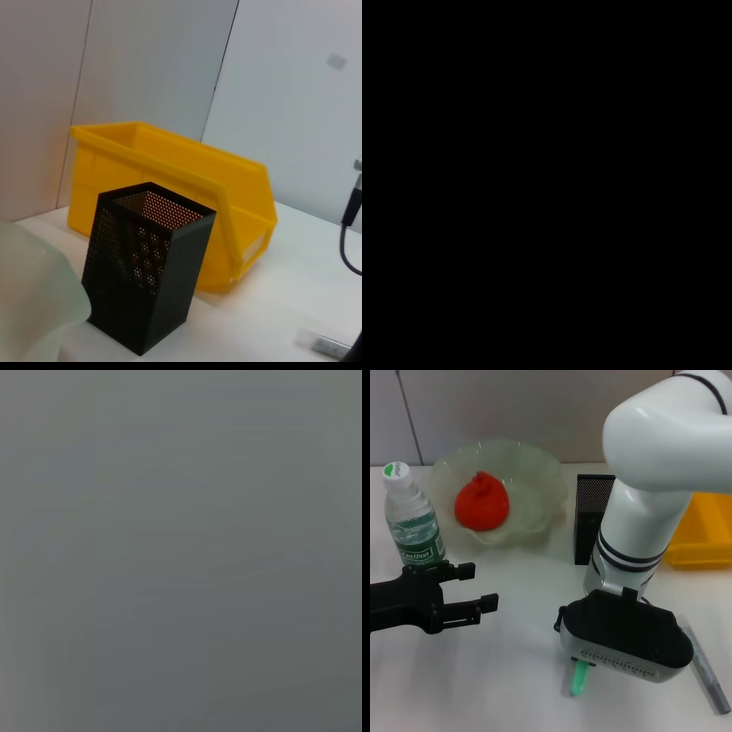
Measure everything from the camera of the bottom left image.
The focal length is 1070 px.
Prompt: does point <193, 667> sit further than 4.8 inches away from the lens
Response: yes

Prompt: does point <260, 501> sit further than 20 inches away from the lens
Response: no

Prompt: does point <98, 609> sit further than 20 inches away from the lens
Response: no

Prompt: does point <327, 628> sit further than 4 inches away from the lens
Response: yes

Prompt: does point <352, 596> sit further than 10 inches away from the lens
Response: no

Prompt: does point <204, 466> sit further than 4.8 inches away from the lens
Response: yes

